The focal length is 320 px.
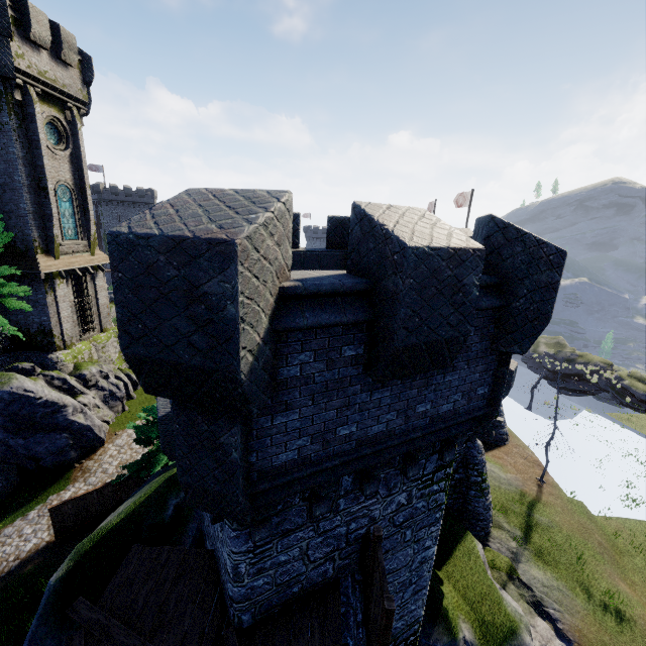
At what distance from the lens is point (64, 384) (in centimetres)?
2094

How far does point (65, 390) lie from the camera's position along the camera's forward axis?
21.1 metres

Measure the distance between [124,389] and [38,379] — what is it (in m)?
7.24

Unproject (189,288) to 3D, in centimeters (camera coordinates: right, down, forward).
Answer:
(-118, -31, 284)

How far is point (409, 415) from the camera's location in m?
5.16

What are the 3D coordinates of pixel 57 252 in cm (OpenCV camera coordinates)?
(-1791, -472, 2175)

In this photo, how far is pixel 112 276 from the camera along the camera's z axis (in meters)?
3.05

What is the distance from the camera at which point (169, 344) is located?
306 centimetres

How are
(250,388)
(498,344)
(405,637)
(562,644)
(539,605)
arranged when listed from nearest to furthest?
(250,388) < (498,344) < (405,637) < (562,644) < (539,605)

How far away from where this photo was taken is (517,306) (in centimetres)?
543

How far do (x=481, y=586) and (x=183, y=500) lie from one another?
45.9 feet

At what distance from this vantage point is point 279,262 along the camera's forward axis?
3.45 metres

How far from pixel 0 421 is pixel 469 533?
25.8 metres

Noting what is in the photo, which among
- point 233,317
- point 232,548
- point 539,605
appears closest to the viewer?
point 233,317

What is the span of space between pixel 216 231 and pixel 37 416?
23.1m

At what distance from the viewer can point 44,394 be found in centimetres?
1869

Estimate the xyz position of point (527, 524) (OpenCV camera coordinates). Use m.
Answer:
(11.68, 11.50, 18.45)

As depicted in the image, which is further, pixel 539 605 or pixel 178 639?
pixel 539 605

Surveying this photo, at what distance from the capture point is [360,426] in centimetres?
470

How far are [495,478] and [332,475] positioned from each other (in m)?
21.6

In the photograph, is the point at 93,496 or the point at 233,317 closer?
the point at 233,317

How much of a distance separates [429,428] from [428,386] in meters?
0.81

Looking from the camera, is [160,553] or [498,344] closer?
[498,344]
